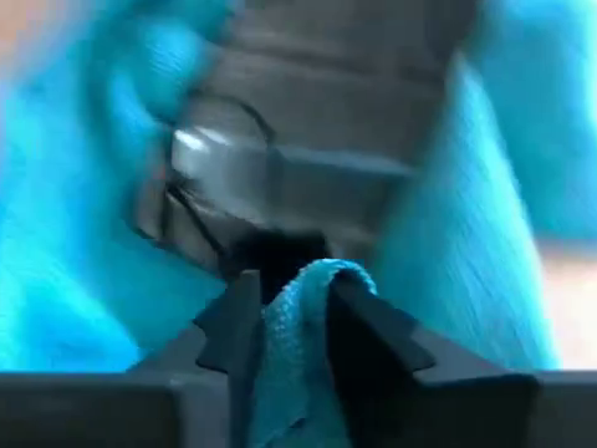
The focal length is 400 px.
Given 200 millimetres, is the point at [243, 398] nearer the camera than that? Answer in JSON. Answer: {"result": true}
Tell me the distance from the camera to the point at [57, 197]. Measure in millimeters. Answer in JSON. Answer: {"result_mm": 128}
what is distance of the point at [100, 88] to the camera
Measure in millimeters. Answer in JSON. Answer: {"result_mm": 139}
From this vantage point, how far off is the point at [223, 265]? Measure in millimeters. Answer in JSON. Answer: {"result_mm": 125}
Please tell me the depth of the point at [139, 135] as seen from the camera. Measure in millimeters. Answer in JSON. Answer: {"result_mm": 134}
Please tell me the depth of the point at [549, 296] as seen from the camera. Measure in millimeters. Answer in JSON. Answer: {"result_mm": 132}
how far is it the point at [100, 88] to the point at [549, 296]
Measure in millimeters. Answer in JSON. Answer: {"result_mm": 166}
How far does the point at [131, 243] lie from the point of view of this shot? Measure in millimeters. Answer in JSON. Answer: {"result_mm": 128}
